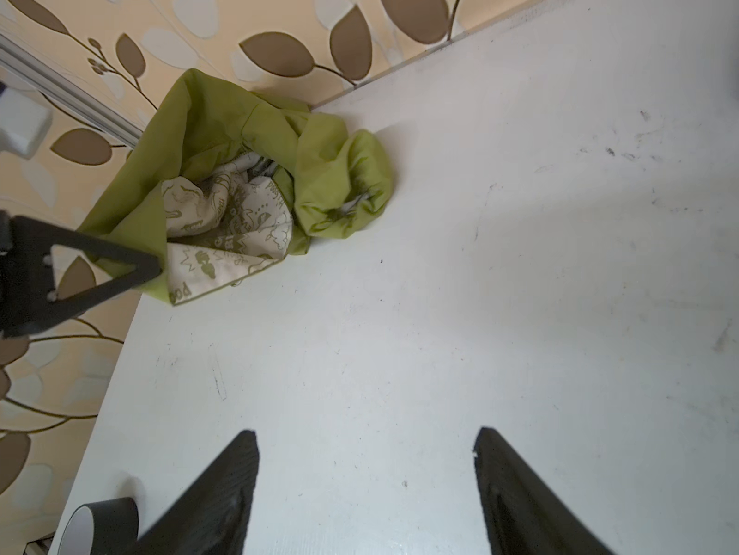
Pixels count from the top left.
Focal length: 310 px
| dist the black tape roll at (103, 523) to the spot at (337, 263) | 16.6 inches |
| dist the spot at (511, 325) to the spot at (317, 380) | 8.0 inches |
| dist the spot at (35, 344) to the spot at (453, 148) | 30.2 inches |
| dist the spot at (153, 256) to the spot at (317, 139) | 8.2 inches |
| nearer the camera, the spot at (35, 344) or the black tape roll at (103, 523) | the black tape roll at (103, 523) |
| the spot at (453, 148) range from camera | 13.8 inches |
